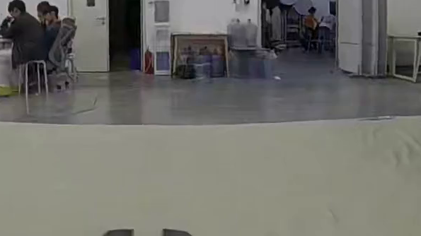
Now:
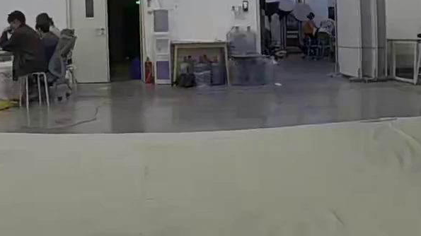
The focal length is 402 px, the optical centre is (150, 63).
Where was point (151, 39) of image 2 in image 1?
[152, 30]
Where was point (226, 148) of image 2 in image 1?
[225, 142]
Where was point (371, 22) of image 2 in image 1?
[372, 19]
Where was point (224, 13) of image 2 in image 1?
[226, 5]
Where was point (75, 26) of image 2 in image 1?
[76, 15]
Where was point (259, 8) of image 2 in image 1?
[260, 1]
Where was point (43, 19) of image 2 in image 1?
[44, 7]
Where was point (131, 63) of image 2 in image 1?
[131, 54]
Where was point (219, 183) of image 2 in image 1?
[218, 178]
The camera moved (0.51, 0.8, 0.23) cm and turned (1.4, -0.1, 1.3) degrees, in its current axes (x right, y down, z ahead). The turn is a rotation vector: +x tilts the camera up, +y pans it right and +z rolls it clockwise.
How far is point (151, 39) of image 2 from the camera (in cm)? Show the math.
In image 1: (152, 30)
Lens distortion: small
With the camera's turn undone = (152, 30) rotated by (-1.4, 0.1, -1.3) degrees = (152, 40)
Shift in x = 152 - 151 = 1 px, too small to triangulate
Depth ~ 729.7 cm
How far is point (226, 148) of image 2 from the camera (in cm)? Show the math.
In image 1: (225, 142)
Lens distortion: small
With the camera's turn undone = (225, 142) rotated by (-1.4, 0.1, -1.3) degrees = (228, 151)
Shift in y = 151 - 148 = 3 px, too small to triangulate
Depth ~ 115.1 cm
